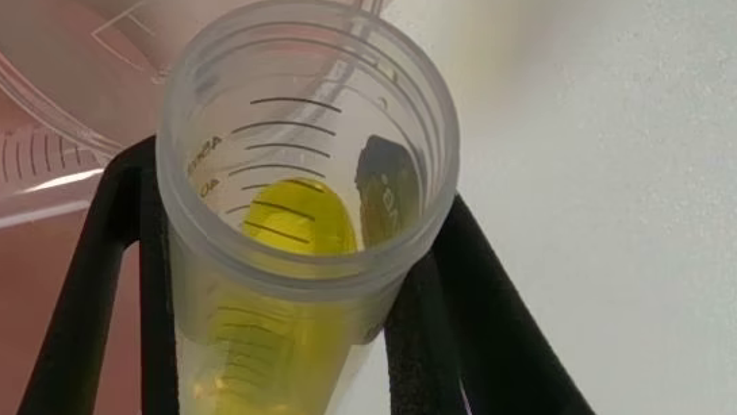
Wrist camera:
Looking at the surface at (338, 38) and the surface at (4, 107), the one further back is the surface at (4, 107).
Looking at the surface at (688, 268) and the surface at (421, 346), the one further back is the surface at (688, 268).
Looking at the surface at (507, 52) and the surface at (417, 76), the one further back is the surface at (507, 52).
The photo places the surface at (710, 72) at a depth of 22 cm.
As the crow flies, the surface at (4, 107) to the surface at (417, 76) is 21 cm.
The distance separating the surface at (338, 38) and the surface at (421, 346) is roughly 4 cm.
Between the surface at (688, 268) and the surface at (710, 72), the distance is 6 cm.
